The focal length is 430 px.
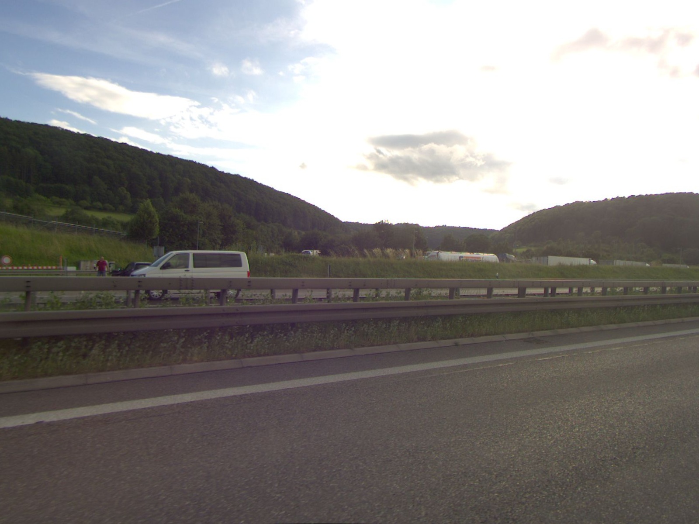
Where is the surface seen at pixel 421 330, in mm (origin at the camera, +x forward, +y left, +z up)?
(8614, -1415, -1305)

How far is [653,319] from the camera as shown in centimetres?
1339

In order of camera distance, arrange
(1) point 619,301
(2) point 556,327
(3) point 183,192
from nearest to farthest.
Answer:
(2) point 556,327
(1) point 619,301
(3) point 183,192

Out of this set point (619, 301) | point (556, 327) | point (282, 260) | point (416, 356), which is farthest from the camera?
point (282, 260)

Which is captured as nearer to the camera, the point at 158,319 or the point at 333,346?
the point at 158,319

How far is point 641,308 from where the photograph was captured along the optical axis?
14.3 meters

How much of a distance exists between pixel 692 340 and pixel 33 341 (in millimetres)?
12321

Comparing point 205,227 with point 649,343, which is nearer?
point 649,343

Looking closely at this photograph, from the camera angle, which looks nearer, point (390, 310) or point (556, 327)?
point (390, 310)

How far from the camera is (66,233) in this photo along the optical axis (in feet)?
154

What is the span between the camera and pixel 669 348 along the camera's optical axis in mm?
8707

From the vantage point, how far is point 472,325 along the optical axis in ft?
31.4

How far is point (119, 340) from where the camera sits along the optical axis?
5977mm

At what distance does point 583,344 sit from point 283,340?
6.05m

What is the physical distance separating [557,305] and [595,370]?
6.01 metres

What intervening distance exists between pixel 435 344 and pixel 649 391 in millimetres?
3364

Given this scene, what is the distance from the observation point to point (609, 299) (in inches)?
522

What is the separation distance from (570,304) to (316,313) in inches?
341

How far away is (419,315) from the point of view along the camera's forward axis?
9.28 metres

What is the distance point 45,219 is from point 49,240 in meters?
6.35

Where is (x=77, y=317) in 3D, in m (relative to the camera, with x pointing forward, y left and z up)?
(5.51, 3.61, -0.70)

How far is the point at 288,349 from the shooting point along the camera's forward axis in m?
6.77

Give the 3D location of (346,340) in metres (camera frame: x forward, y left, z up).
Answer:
(7.54, 0.07, -1.33)
